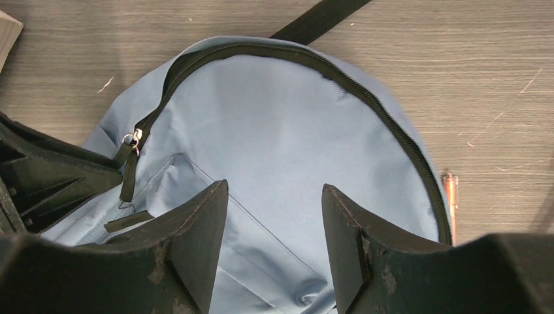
left or right of the gripper, the orange pen?
Options: left | right
right

If the gripper were to line up with the zipper, would it shift left or right?
Options: right | left
left

Does the hand's line of travel pass the black pull strap near [298, 31] at a distance of 1 centimeter or less?
Options: No | Yes
No

How much does the wrist need to advance for the fingertips to be even with the orange pen?
Options: 19.1 centimeters | 10.2 centimeters | 5.4 centimeters
10.2 centimeters

